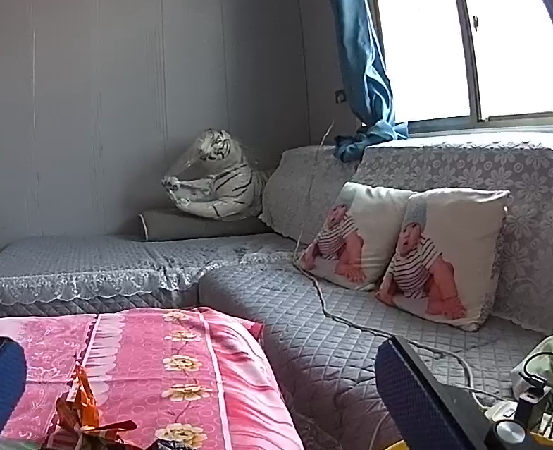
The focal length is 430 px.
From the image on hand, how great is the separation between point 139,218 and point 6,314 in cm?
121.9

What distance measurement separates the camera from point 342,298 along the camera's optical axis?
1297 mm

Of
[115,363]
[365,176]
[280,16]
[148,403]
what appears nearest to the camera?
[148,403]

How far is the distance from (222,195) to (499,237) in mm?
1666

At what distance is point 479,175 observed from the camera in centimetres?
126.4

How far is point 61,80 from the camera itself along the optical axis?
7.333ft

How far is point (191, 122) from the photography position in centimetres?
259.4

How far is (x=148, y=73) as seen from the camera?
245.1cm

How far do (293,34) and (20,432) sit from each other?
9.597ft

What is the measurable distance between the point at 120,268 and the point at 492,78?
1.790 meters

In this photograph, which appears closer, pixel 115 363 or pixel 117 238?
pixel 115 363

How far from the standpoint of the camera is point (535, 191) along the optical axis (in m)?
1.065

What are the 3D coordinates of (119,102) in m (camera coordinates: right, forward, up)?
(-0.925, 2.400, 0.738)

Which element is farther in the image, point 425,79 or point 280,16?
point 280,16

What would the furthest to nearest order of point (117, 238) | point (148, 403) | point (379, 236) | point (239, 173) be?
point (239, 173)
point (117, 238)
point (379, 236)
point (148, 403)

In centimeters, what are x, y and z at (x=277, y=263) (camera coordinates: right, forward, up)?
(0.7, 175.1, -15.4)

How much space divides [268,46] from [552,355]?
2.615 metres

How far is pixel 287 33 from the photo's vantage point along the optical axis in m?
2.799

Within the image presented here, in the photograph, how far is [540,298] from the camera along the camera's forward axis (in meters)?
0.965

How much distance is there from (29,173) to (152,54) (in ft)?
3.445

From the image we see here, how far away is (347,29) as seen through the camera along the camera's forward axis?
6.682 feet

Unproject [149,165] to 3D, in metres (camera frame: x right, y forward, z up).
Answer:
(-0.759, 2.518, 0.361)

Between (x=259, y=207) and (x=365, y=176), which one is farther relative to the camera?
(x=259, y=207)
